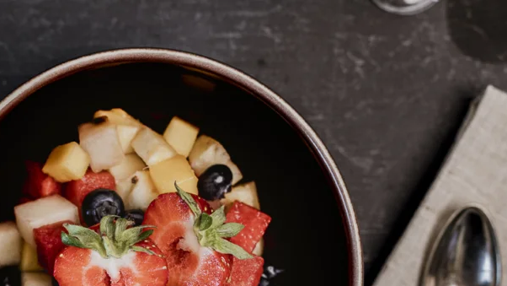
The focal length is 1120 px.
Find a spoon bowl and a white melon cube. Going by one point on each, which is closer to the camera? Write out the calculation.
Spoon bowl: at (462, 272), depth ≈ 44.4 cm
White melon cube: at (44, 214), depth ≈ 39.8 cm
Comparison: 39.8 < 44.4
Closer to the camera: white melon cube
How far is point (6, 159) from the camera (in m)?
0.41
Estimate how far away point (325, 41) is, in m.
0.46
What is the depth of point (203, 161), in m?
0.42
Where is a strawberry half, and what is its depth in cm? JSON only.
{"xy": [110, 274], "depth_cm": 38.0}
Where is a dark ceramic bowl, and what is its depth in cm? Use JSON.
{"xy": [287, 248], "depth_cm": 42.1}
